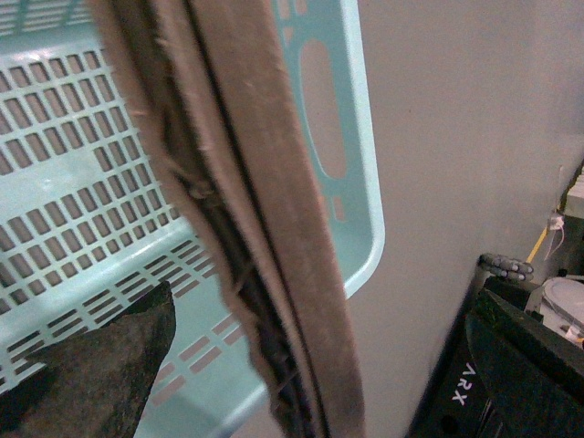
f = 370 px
1. In which lateral direction, left or right, does the basket at (92, 234) sit relative to the gripper?
Left.
2. gripper pushed 3 in where it points... still short of the basket at (92, 234)? Answer yes or no.
Yes.
